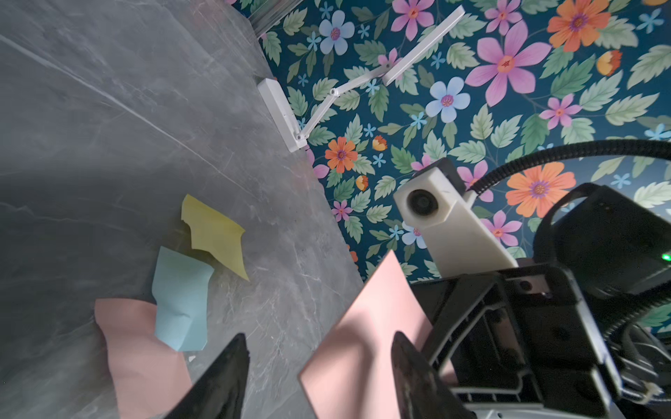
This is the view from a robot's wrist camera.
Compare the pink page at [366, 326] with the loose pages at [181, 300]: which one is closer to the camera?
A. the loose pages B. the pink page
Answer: B.
